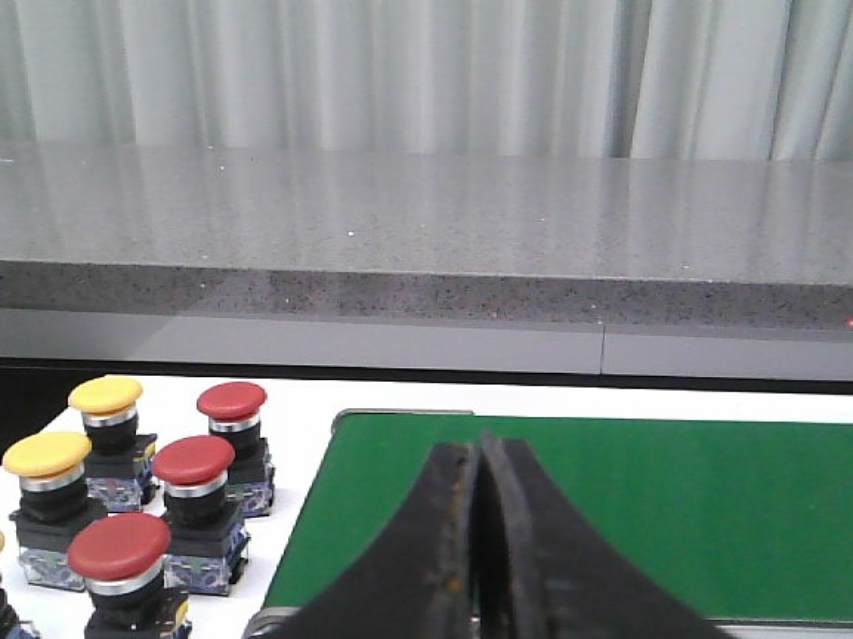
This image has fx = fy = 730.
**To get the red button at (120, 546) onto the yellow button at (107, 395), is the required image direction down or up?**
Up.

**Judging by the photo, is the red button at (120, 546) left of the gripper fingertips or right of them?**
Left.

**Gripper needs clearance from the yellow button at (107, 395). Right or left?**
Right.

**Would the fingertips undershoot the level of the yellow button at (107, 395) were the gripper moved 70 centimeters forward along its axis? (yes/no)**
No.

